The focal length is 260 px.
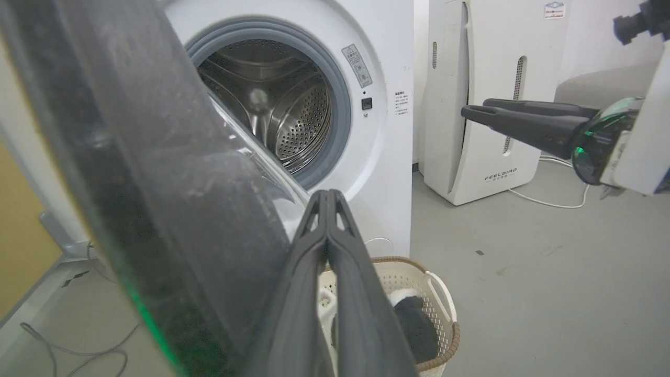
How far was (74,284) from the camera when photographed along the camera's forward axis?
0.813m

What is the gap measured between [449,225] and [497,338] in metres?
0.381

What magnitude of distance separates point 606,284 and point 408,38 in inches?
29.68

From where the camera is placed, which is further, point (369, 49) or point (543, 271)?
point (543, 271)

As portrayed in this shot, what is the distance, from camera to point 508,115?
0.231m

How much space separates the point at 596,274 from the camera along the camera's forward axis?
61.4 centimetres

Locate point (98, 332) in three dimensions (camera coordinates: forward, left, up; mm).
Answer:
(648, 622, -402)

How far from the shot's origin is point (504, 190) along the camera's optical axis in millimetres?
962

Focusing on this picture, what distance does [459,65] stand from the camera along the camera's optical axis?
75.3 cm

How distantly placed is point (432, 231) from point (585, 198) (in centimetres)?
57.6

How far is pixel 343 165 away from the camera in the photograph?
0.562m

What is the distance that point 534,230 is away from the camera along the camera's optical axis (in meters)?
0.780

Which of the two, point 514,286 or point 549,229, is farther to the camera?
point 549,229

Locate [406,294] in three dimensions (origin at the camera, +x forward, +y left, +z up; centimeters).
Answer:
(53.1, -15.5, -23.5)

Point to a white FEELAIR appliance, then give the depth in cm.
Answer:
(492, 66), 68.6 cm

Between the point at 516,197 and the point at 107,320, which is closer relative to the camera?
the point at 107,320

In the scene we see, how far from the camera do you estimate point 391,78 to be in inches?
19.08

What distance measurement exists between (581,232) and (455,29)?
0.716 metres
